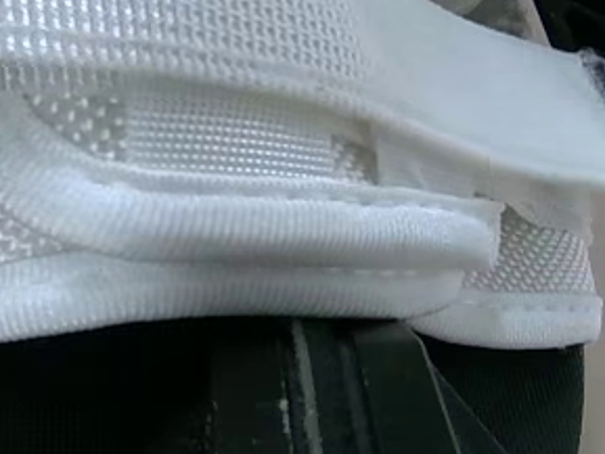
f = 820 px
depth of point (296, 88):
7.0 cm
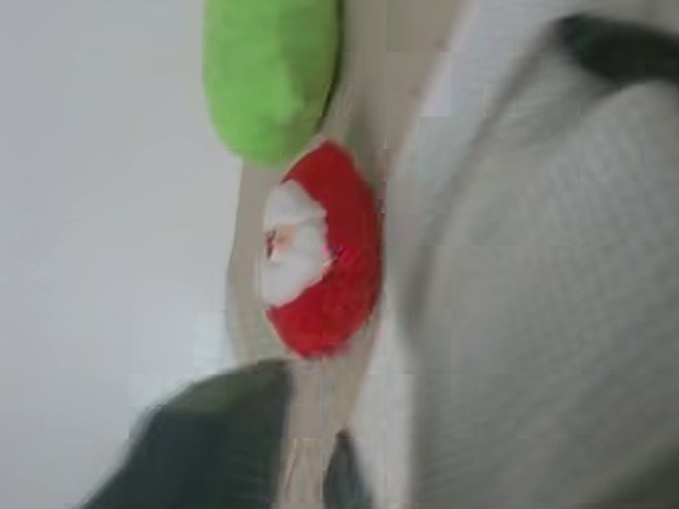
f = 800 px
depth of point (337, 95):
34.8 cm
